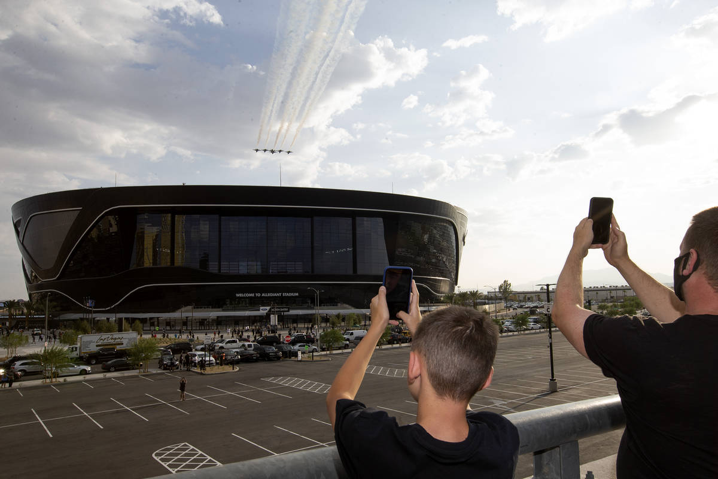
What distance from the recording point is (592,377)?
110 feet

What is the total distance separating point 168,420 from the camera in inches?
943

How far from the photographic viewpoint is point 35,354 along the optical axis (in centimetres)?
4100

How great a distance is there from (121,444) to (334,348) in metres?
43.1

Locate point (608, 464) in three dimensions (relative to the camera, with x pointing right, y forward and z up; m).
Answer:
(1.72, 3.20, -1.55)

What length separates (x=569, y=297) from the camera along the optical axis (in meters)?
2.34

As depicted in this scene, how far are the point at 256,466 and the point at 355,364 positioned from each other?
0.59m

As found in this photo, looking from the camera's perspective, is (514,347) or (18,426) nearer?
(18,426)

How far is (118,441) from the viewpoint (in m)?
20.4

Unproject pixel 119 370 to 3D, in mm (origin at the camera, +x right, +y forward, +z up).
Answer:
(-23343, 45406, -12767)

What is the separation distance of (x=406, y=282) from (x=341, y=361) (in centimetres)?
4773

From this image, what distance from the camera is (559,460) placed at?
2.80 meters

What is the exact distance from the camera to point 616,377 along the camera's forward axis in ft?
6.90

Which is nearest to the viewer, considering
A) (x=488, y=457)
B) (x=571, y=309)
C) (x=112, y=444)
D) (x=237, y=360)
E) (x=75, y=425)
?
(x=488, y=457)

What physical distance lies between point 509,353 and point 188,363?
109ft

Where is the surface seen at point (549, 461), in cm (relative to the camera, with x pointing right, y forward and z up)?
(115, 282, -134)

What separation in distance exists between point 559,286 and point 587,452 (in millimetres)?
17623

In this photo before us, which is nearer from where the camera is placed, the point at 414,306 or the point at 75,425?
the point at 414,306

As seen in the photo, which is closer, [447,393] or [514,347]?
[447,393]

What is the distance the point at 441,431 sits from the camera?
186 cm

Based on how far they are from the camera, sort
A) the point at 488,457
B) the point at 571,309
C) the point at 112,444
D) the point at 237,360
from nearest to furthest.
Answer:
the point at 488,457, the point at 571,309, the point at 112,444, the point at 237,360

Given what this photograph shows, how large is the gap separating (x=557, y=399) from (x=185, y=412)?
20653 millimetres

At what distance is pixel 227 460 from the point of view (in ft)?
55.7
